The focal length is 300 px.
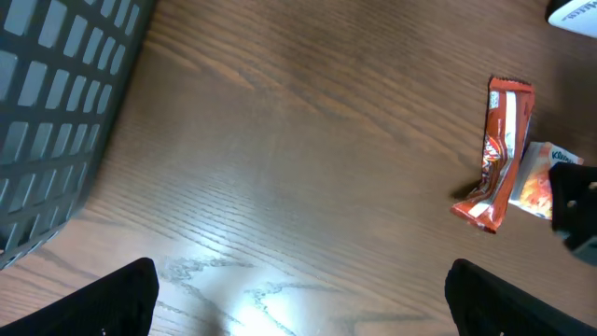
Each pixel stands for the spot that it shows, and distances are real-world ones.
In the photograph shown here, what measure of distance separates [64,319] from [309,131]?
0.941 ft

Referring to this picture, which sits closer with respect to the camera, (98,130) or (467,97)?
(98,130)

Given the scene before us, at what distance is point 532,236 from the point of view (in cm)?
36.3

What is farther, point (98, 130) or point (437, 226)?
point (437, 226)

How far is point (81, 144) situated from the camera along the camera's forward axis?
0.826 feet

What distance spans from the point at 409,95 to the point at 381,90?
1.29 inches

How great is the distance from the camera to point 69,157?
0.240 meters

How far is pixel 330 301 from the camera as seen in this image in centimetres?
35.1

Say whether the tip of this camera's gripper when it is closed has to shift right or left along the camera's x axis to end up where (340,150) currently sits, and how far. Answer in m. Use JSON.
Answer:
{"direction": "right", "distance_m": 0.045}

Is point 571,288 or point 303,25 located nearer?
point 303,25

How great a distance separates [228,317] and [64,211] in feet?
0.651

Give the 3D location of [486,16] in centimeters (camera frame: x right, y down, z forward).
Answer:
(20.9, -17.1, 33.6)

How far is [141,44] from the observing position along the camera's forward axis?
1.020 ft

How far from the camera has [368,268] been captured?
0.351 metres

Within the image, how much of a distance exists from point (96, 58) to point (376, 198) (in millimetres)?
292

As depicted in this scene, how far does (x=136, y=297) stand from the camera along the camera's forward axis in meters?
0.084

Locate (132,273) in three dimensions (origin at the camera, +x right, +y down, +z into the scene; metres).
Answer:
(-0.046, 0.029, 0.083)

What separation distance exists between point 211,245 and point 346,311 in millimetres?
174

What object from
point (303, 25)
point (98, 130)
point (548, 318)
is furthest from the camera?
point (303, 25)

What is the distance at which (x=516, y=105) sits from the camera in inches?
13.13

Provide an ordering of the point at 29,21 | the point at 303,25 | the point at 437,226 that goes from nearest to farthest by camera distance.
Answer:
1. the point at 29,21
2. the point at 303,25
3. the point at 437,226

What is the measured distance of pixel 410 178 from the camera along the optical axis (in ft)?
1.134

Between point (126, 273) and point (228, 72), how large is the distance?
27.4 centimetres

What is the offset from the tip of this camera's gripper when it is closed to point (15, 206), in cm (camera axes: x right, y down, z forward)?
(-18.5, -0.9, 10.0)

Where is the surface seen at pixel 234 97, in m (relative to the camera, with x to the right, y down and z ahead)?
(-0.070, -0.076, 0.323)

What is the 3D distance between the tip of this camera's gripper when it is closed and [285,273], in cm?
26.3

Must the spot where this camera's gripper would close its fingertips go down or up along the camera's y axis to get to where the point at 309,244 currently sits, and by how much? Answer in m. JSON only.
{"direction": "down", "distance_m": 0.051}
